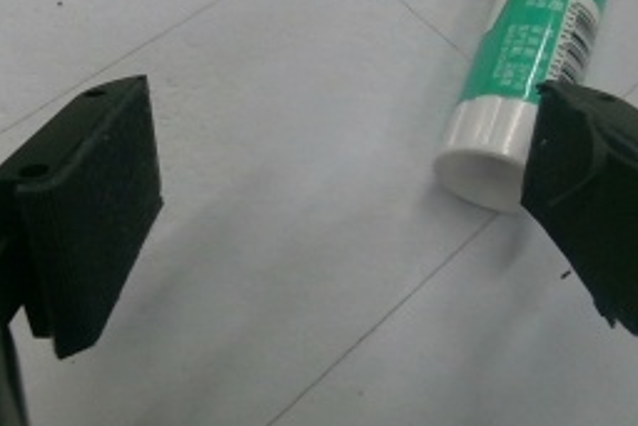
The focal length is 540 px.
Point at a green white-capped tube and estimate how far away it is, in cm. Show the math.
Location: (537, 46)
Opposite edges: (491, 13), (589, 50)
Apparent size = √((589 − 491)² + (50 − 13)²) = 105 px
Actual size ≈ 2.3 cm
Depth = focal length × actual size ÷ apparent size = 540 × 2.3 ÷ 105 = 11.8 cm
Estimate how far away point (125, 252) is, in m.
0.088
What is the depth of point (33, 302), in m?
0.074
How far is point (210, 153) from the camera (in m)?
0.130
